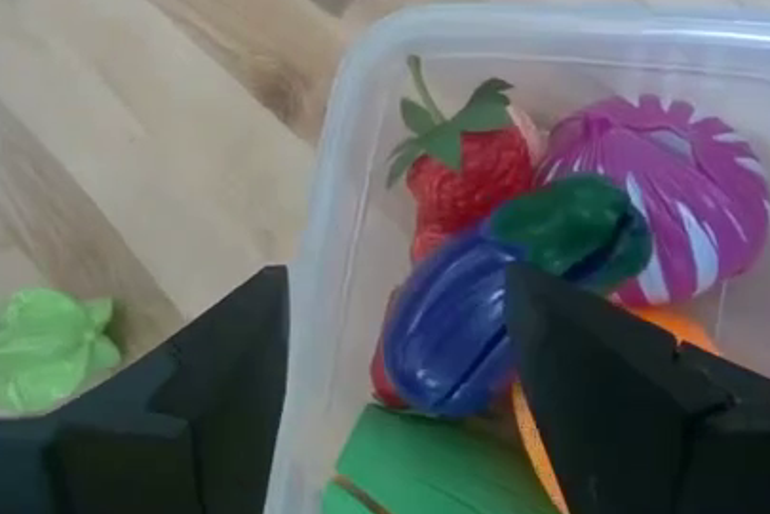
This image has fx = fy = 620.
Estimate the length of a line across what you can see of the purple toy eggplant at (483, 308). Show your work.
True span: about 6.8 cm
Edges: (396, 386), (617, 189)
Span in the image = sqrt((617 - 396)^2 + (386 - 189)^2) = 296 px
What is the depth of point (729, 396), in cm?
6.0
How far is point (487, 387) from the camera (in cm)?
14.1
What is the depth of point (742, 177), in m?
0.13
